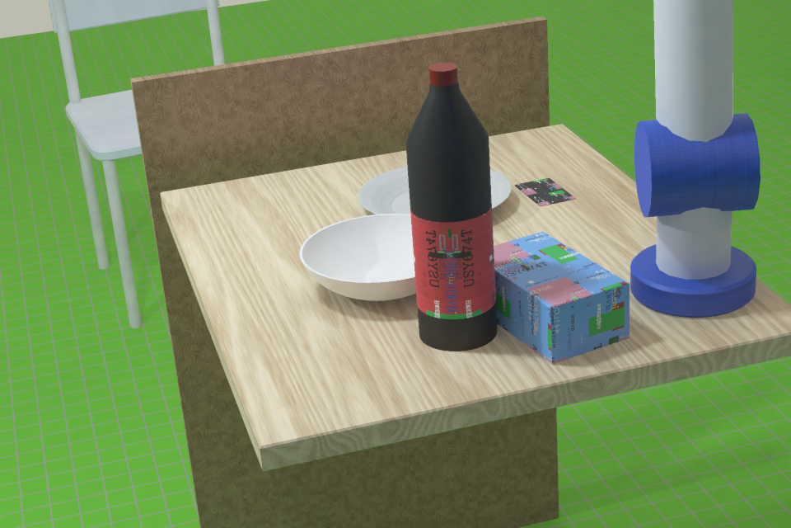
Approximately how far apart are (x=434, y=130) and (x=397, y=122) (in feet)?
2.435

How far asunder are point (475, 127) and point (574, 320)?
0.232m

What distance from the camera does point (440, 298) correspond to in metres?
1.527

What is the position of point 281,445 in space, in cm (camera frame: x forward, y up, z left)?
(140.9, -18.1, 11.4)

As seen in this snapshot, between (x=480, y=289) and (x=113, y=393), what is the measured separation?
177.3cm

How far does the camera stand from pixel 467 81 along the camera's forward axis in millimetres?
2199

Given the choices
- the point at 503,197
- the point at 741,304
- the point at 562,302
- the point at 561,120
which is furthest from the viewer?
the point at 561,120

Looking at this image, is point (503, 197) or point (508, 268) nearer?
point (508, 268)

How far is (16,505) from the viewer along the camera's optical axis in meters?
2.757

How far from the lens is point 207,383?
2278 millimetres

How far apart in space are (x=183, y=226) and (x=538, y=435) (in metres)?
0.875

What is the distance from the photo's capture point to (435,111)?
1.457 m

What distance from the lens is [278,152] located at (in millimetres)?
2156

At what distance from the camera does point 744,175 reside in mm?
1526

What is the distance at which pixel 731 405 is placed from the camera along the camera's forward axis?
290.5 cm

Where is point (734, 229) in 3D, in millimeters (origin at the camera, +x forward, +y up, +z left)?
(3678, 89, -884)

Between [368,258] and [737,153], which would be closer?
[737,153]
